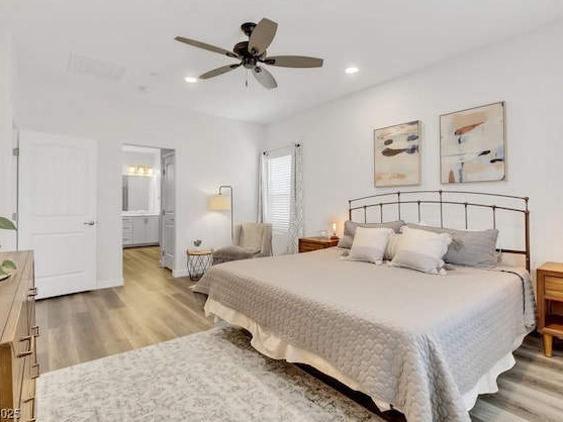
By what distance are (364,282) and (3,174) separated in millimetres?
3319

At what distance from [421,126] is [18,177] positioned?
4.95m

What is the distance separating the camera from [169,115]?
524 centimetres

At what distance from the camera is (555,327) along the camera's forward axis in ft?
8.17

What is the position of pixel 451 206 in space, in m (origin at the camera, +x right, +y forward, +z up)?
(1.91, 3.48, 0.05)

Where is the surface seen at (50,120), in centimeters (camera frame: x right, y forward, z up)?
(-310, 427, 121)

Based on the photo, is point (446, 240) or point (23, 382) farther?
point (446, 240)

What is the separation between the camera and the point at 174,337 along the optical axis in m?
2.92

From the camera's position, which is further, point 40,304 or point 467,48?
point 40,304

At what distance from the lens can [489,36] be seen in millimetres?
2984

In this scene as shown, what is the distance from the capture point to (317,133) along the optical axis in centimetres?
510

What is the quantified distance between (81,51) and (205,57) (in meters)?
1.30

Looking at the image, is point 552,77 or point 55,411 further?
point 552,77

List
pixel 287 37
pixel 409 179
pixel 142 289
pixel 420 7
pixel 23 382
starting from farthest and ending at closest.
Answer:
pixel 142 289 → pixel 409 179 → pixel 287 37 → pixel 420 7 → pixel 23 382

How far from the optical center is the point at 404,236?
117 inches

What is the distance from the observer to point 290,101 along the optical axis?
16.1ft

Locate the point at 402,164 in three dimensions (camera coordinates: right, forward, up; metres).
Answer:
(1.52, 3.88, 0.59)

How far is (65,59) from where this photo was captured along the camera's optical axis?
139 inches

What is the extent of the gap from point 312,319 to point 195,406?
2.95 feet

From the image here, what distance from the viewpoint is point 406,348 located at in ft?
4.79

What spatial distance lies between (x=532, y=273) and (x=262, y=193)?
172 inches

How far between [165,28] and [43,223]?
2.96 metres

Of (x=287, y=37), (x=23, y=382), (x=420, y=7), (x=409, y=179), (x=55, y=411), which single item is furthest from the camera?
(x=409, y=179)
